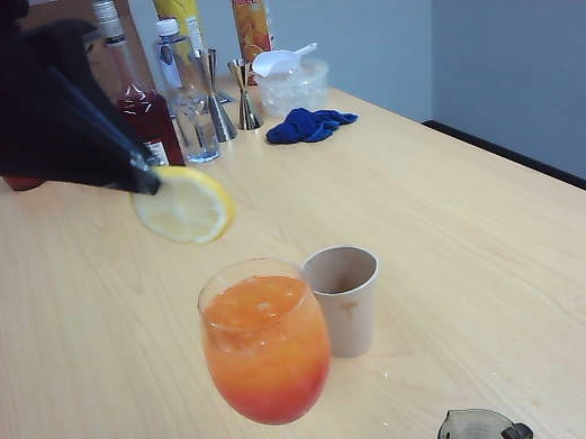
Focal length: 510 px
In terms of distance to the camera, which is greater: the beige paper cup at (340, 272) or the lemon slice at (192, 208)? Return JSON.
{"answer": "beige paper cup"}
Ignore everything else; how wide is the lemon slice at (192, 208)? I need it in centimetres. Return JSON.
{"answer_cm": 3.8}
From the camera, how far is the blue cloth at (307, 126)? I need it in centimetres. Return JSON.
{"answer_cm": 97.0}
